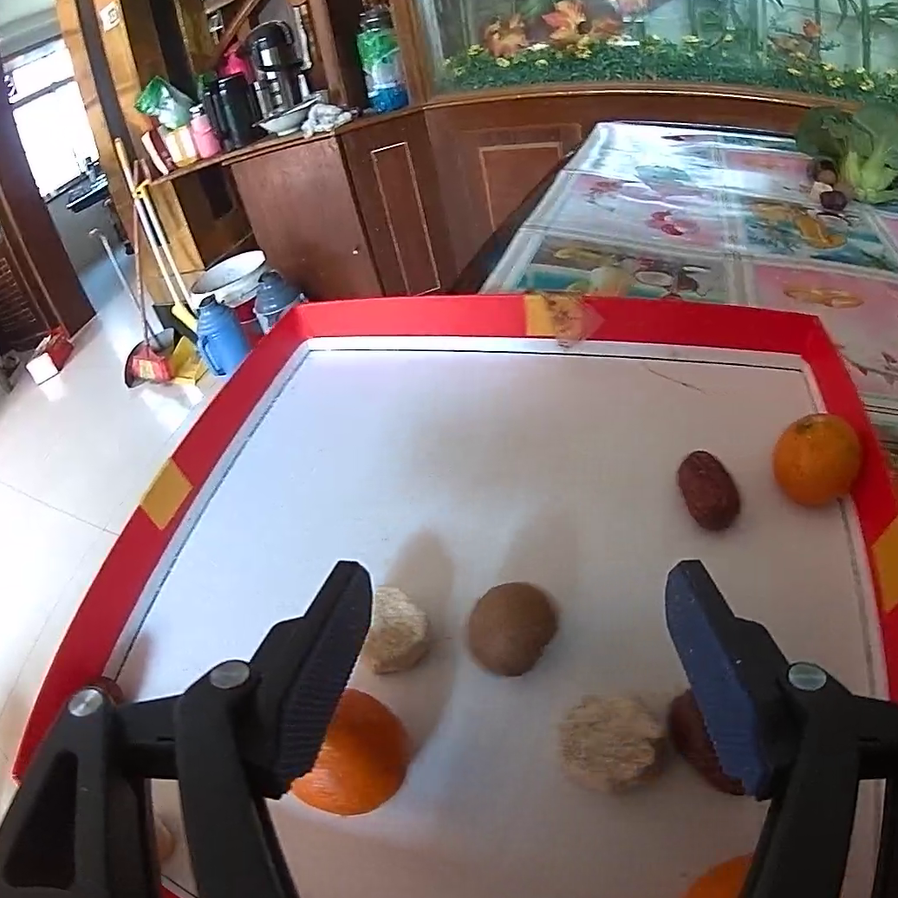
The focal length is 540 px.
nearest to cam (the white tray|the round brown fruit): The round brown fruit.
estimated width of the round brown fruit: 2.1 centimeters.
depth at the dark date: 10.7 centimeters.
